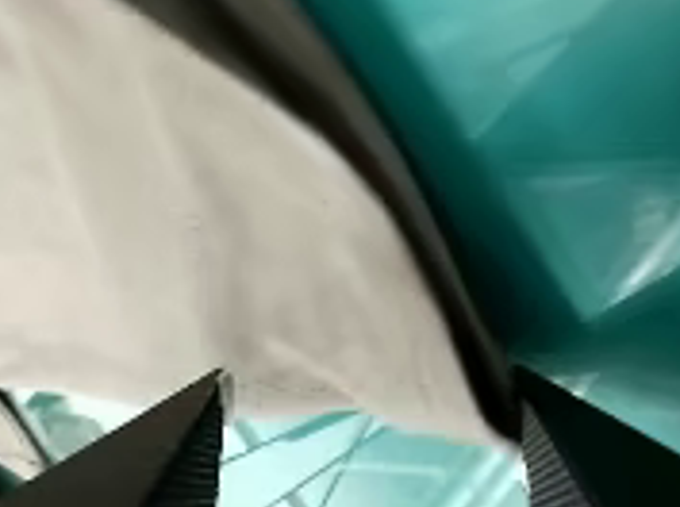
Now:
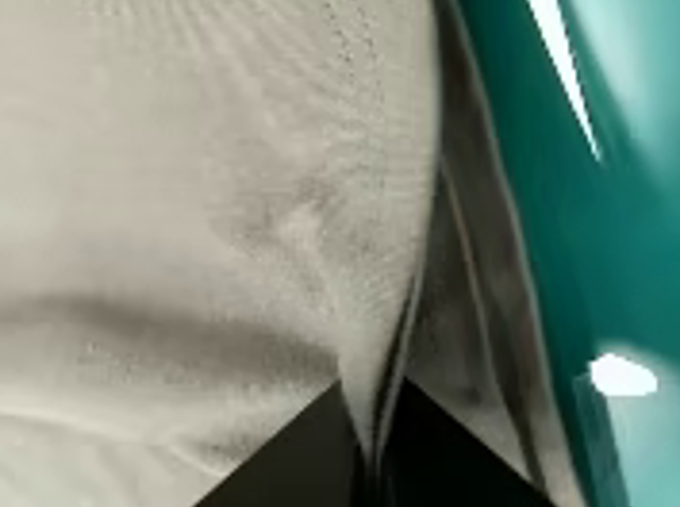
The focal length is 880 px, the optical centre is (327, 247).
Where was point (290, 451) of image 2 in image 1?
on the gripper
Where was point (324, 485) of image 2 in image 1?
on the gripper
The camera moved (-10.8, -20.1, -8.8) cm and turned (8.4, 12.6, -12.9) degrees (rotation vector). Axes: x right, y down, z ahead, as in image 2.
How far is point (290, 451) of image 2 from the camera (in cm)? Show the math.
In image 1: it moves with the camera, so can't triangulate
Depth: about 14.9 cm
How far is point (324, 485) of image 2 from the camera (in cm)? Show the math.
In image 1: it moves with the camera, so can't triangulate
Depth: about 13.7 cm
